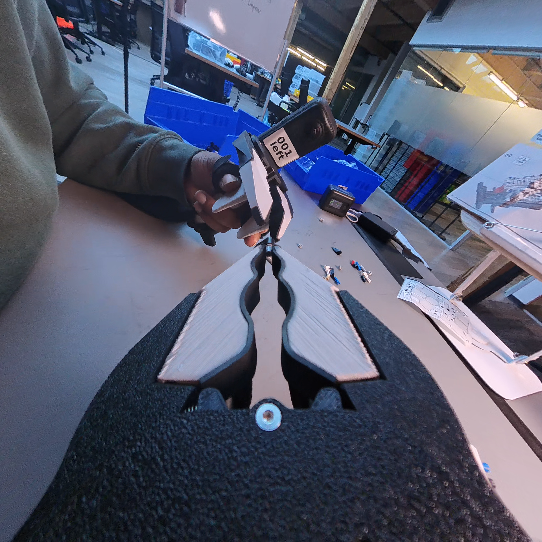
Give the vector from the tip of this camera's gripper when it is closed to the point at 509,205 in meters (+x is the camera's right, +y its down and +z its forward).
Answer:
(0.382, -0.091, 0.212)

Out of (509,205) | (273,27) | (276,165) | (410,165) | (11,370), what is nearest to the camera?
(11,370)

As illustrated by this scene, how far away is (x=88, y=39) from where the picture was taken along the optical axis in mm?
3454

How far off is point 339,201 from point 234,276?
55.5 centimetres

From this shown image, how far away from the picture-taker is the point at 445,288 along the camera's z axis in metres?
0.533

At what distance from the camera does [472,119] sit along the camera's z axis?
11.746 feet

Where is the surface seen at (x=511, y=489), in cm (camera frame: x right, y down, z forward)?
(24.0, 21.9, 22.8)

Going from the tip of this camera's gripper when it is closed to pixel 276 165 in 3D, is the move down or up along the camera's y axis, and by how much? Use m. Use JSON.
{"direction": "up", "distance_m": 0.122}

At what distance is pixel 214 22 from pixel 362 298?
99.77 inches

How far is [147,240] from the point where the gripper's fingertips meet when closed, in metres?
0.208

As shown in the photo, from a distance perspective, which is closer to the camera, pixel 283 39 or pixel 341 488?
pixel 341 488

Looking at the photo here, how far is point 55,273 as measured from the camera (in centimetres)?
21.2

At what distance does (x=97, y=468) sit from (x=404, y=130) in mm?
6190

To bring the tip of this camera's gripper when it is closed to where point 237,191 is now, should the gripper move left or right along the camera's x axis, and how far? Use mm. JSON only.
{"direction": "left", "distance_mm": 30}

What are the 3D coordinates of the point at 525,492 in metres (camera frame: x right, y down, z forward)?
(0.260, 0.226, 0.232)

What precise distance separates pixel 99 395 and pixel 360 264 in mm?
466

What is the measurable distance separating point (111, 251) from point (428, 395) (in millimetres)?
299

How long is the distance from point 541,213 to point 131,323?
558 millimetres

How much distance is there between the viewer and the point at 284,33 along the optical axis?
193.9 cm

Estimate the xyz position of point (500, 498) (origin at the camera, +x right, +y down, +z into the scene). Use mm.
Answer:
(219, 217, 217)

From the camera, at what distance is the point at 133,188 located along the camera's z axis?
1.000 ft

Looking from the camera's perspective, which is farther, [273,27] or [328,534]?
[273,27]

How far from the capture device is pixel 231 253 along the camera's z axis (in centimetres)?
33.2

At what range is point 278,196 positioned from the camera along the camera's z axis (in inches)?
8.81

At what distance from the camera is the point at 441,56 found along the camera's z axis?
4.159 meters

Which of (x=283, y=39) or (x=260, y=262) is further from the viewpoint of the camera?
(x=283, y=39)

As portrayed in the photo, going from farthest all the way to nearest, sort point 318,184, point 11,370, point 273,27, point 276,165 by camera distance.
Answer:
point 273,27, point 318,184, point 276,165, point 11,370
